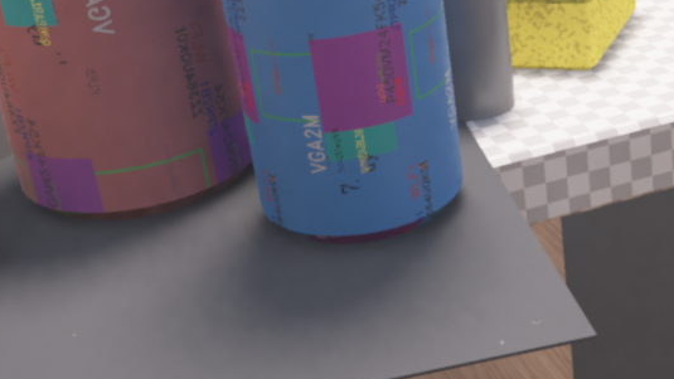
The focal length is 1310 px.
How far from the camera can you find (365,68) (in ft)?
1.224

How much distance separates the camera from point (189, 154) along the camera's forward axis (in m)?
0.433

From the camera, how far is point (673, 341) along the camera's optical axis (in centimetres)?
132.5

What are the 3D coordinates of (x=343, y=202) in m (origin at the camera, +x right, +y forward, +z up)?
(0.002, 0.390, -0.004)

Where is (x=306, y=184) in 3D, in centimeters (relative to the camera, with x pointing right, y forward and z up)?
(-0.9, 39.1, 0.1)

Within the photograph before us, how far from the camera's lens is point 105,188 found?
0.431 meters

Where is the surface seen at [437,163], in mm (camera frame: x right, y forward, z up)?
(31, 397, 8)

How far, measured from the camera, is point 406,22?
0.374m

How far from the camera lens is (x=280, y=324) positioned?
1.202 feet

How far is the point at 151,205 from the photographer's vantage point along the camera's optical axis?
43.5 centimetres

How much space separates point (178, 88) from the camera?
0.424m

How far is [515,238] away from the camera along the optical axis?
0.390 meters
